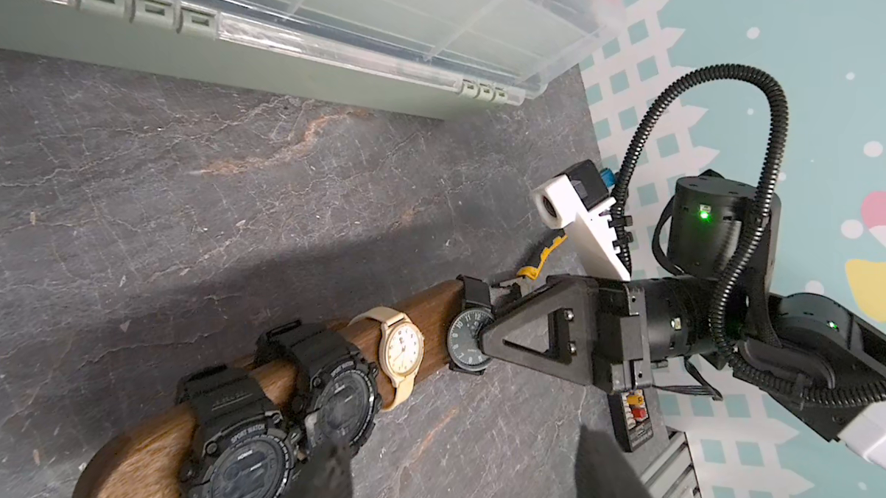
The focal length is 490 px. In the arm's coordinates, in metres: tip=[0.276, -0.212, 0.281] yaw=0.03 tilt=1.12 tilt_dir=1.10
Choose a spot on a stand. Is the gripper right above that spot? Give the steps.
Stand: pixel (132, 492)
Going straight down, the gripper lands at: (165, 451)
Gap right in the picture ≈ -0.008 m
Gap up in the picture ≈ -0.015 m
Picture right, in the arm's axes = (cos(yaw), sin(yaw)) = (cos(0.03), sin(0.03)) = (1.000, 0.030)
Picture up, in the arm's axes = (-sin(yaw), cos(yaw)) = (-0.030, 1.000)
Move = gap right × picture right + gap up × picture up = -0.008 × (1.000, 0.030) + (-0.015) × (-0.030, 1.000) = (-0.008, -0.015) m
Goal = tip + move = (0.276, -0.212) + (-0.008, -0.015) = (0.268, -0.227) m
Distance to move = √((-0.008)² + (-0.015)²) = 0.017 m
Lined up (within 0.02 m)? 0.017 < 0.02, so yes
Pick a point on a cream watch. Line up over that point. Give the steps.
Cream watch: pixel (399, 347)
Going straight down, the gripper lands at: (165, 451)
Gap right in the picture ≈ 0.120 m
Gap up in the picture ≈ 0.051 m
Picture right, in the arm's axes = (cos(yaw), sin(yaw)) = (cos(0.03), sin(0.03)) = (1.000, 0.030)
Picture up, in the arm's axes = (-sin(yaw), cos(yaw)) = (-0.030, 1.000)
Move = gap right × picture right + gap up × picture up = 0.120 × (1.000, 0.030) + 0.051 × (-0.030, 1.000) = (0.118, 0.055) m
Goal = tip + move = (0.276, -0.212) + (0.118, 0.055) = (0.394, -0.157) m
Distance to move = √(0.118² + 0.055²) = 0.130 m
Lined up to begin with (within 0.02 m)? 0.130 ≥ 0.02, so no
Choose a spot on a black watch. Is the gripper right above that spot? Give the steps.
Black watch: pixel (468, 343)
Going straight down, the gripper lands at: (165, 451)
Gap right in the picture ≈ 0.180 m
Gap up in the picture ≈ 0.061 m
Picture right, in the arm's axes = (cos(yaw), sin(yaw)) = (cos(0.03), sin(0.03)) = (1.000, 0.030)
Picture up, in the arm's axes = (-sin(yaw), cos(yaw)) = (-0.030, 1.000)
Move = gap right × picture right + gap up × picture up = 0.180 × (1.000, 0.030) + 0.061 × (-0.030, 1.000) = (0.178, 0.066) m
Goal = tip + move = (0.276, -0.212) + (0.178, 0.066) = (0.454, -0.146) m
Distance to move = √(0.178² + 0.066²) = 0.190 m
Lined up (within 0.02 m)? 0.190 ≥ 0.02, so no
